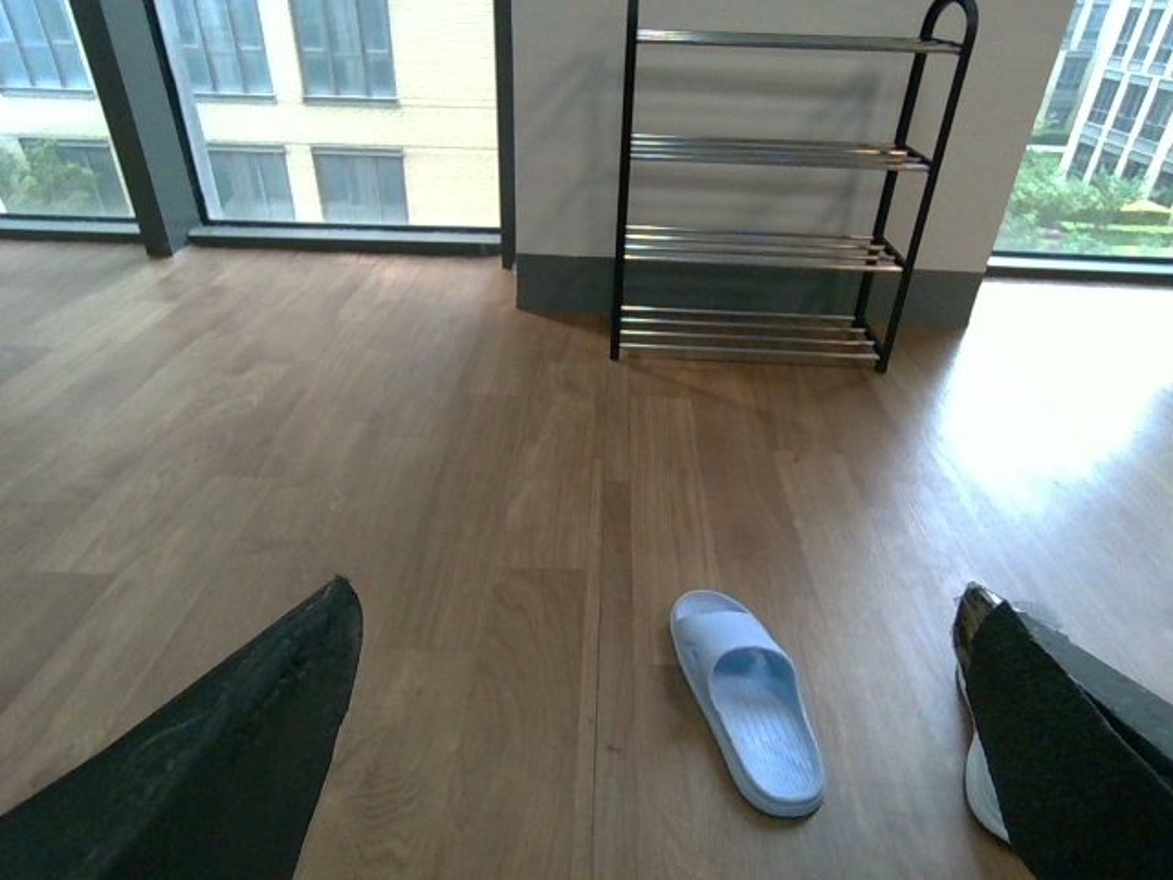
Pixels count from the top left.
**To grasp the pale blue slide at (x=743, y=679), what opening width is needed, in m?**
approximately 0.093 m

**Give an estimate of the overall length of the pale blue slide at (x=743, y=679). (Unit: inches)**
approximately 9.5 in

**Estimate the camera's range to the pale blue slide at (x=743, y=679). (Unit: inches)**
approximately 27.4 in

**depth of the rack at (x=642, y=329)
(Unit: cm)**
approximately 142.7 cm

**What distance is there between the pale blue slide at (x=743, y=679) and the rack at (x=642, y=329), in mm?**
approximately 861 mm

